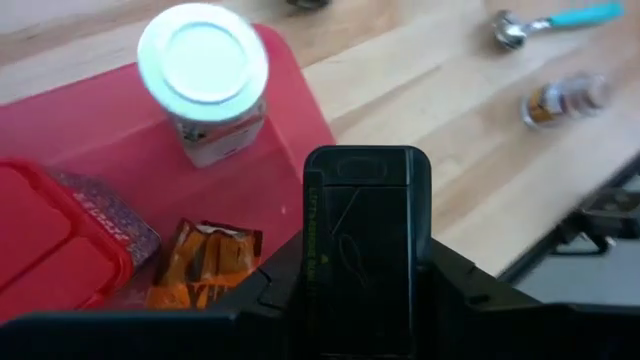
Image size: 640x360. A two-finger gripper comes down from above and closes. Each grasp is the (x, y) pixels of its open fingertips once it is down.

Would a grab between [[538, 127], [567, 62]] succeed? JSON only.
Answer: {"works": true}

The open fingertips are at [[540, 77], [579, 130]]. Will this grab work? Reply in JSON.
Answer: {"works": true}

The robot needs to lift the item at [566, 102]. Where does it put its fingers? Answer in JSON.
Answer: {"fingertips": [[551, 137], [568, 67]]}

